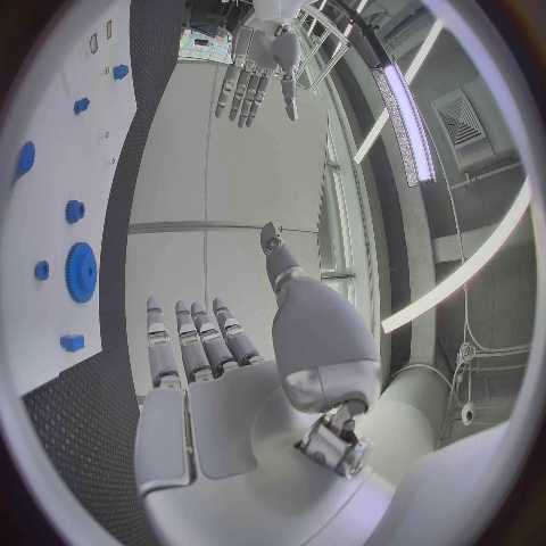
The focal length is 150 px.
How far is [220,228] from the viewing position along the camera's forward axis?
0.835 m

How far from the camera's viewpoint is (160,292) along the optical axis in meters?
0.713

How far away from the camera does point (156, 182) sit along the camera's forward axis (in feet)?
2.389

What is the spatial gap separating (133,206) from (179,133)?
47.5 cm

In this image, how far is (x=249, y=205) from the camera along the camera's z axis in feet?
2.948

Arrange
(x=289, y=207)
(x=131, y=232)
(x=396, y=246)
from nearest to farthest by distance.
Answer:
(x=131, y=232), (x=289, y=207), (x=396, y=246)

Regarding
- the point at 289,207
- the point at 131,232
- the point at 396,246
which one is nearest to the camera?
the point at 131,232

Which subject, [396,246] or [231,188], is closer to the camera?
[231,188]

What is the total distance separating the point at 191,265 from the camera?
2.554 ft

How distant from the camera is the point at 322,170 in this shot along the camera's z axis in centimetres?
107.9

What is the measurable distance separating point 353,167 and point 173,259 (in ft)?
7.245

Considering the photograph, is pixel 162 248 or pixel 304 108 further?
pixel 304 108

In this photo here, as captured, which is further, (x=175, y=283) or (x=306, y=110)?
(x=306, y=110)

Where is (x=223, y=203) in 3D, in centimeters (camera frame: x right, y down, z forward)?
(-26.3, -32.8, 84.7)

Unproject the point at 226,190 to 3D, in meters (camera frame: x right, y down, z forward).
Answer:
(-0.248, -0.395, 0.853)

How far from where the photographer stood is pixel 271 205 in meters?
0.948

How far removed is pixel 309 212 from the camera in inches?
41.45

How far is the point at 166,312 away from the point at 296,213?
3.074 feet

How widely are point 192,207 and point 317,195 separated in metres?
0.872

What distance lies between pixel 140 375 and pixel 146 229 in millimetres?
671

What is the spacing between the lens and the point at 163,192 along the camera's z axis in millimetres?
749

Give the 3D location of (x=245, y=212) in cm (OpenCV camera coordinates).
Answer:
(-13.9, -29.1, 88.9)

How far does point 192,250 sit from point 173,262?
121 mm
